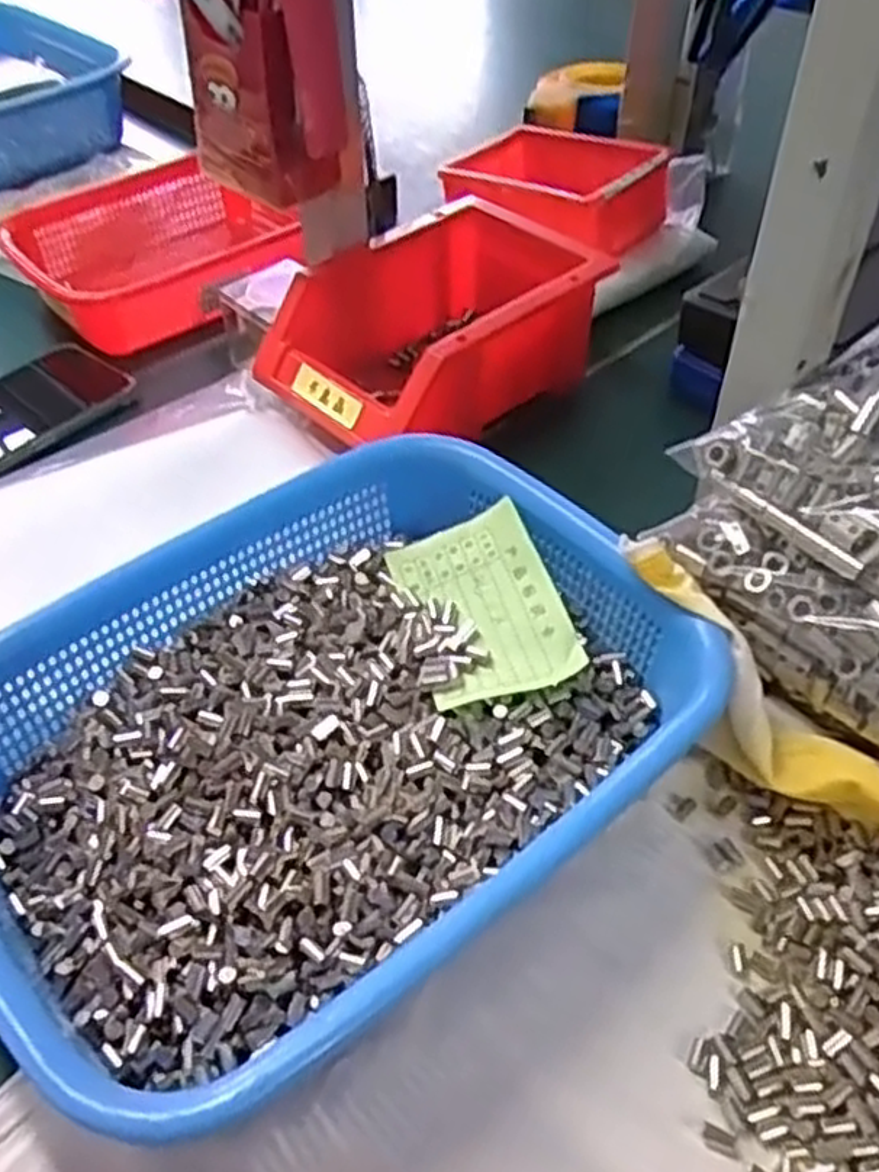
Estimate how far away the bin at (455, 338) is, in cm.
59.0
